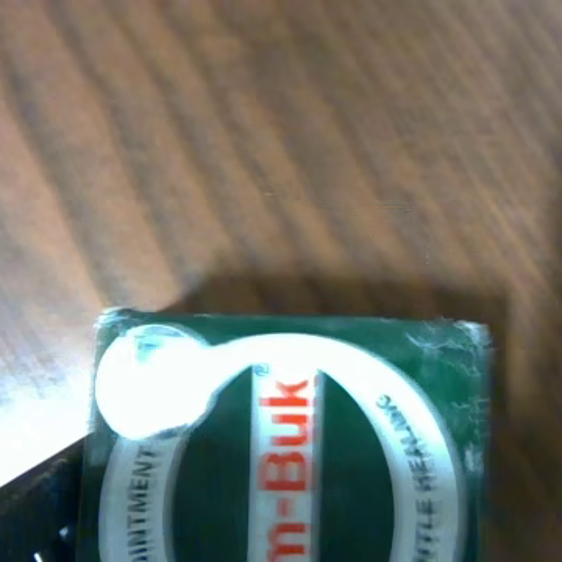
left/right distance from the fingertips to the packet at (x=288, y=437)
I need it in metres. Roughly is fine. Left by 0.01 metres
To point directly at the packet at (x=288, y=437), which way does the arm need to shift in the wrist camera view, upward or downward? Up
